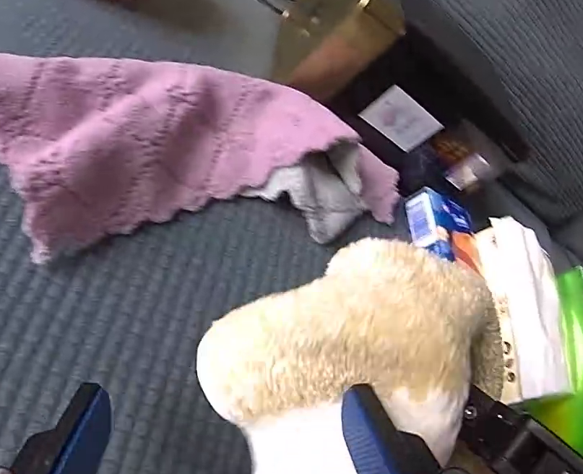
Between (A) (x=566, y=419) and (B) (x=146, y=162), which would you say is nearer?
(B) (x=146, y=162)

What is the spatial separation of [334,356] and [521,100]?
0.363 metres

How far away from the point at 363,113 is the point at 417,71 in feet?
0.137

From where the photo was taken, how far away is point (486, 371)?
15.7cm

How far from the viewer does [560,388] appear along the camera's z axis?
0.788ft

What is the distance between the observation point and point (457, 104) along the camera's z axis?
9.42 inches

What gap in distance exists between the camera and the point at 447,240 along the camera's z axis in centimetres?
26.7

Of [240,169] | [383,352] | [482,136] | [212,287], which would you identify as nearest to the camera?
[383,352]

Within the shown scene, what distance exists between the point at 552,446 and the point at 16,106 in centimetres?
21.5

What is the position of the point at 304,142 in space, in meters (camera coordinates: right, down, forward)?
(0.007, -0.045, 0.210)

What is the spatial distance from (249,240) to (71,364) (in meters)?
0.097

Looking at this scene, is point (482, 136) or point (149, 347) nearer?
point (149, 347)

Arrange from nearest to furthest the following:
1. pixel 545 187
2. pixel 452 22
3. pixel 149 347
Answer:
pixel 149 347 → pixel 452 22 → pixel 545 187

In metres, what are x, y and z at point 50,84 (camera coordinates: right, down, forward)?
(-0.092, -0.063, 0.148)

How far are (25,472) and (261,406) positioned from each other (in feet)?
0.212

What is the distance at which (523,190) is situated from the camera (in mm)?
482

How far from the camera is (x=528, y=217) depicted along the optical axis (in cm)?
50.9

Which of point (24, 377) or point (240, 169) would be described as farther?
point (240, 169)

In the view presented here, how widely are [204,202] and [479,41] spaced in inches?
11.04

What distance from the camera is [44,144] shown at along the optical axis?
14.3 cm

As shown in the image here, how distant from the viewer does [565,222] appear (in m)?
0.602

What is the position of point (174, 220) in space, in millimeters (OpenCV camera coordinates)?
(-48, -7, 179)

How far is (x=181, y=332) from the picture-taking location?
0.159m
